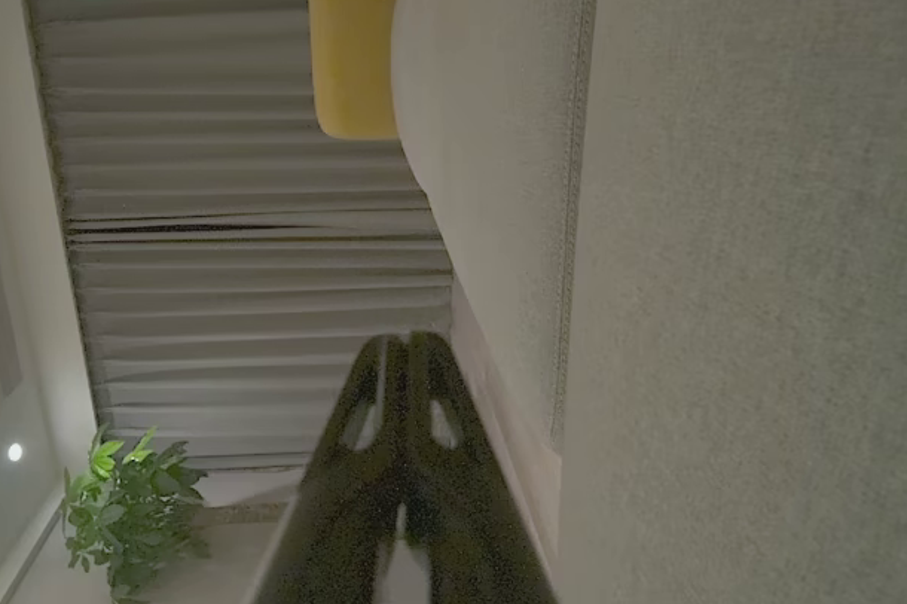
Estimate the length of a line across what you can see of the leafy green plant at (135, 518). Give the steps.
Real size ≈ 69.1 cm
Edges: (123, 443), (146, 586)
Apparent size = √((146 − 123)² + (586 − 443)²) = 145 px
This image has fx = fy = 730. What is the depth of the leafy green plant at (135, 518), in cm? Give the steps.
Distance = focal length × real size ÷ apparent size = 730 × 69.1 ÷ 145 = 347.9 cm
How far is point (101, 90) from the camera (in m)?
3.581
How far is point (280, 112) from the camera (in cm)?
363.6
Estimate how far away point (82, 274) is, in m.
3.905
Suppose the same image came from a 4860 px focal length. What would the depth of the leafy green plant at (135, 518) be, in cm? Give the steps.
Distance = focal length × real size ÷ apparent size = 4860 × 69.1 ÷ 145 = 2316.0 cm
